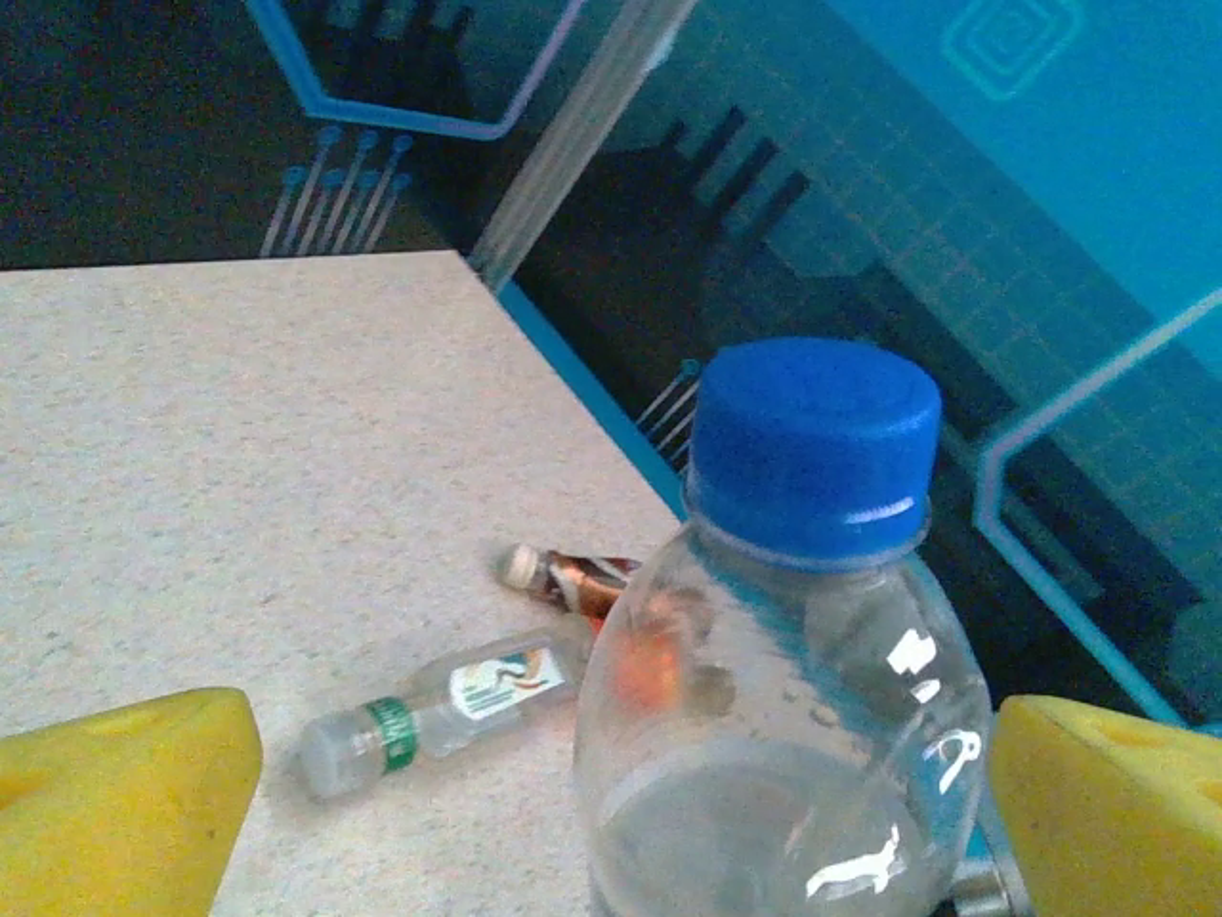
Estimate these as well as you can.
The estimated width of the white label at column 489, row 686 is 2.9 cm.
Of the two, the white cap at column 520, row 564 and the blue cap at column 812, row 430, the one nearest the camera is the blue cap.
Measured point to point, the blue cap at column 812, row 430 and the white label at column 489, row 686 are 38.5 cm apart.
